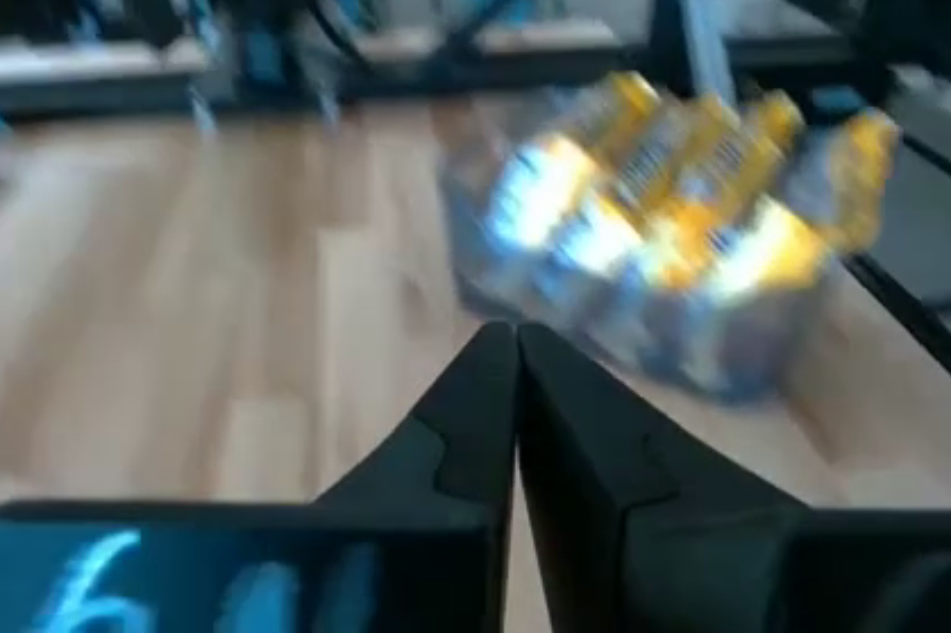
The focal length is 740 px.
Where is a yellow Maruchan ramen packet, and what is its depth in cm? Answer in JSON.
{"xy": [602, 232], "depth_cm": 33.6}
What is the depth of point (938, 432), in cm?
33.9
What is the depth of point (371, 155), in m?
0.576
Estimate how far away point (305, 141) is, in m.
0.595
